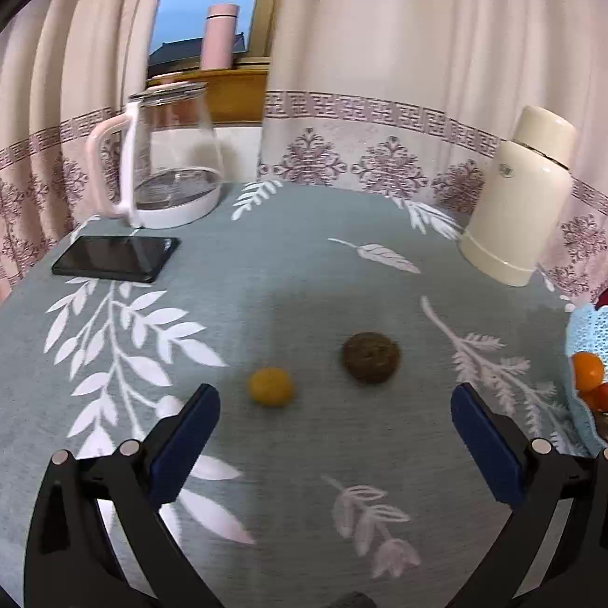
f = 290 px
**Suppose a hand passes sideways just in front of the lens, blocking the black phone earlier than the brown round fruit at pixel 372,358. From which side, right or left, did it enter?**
left

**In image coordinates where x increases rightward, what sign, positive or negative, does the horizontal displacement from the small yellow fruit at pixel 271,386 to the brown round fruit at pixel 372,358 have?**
positive

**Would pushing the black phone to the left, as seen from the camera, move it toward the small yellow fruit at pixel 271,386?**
no

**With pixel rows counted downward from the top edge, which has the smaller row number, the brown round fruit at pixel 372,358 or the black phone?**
the black phone

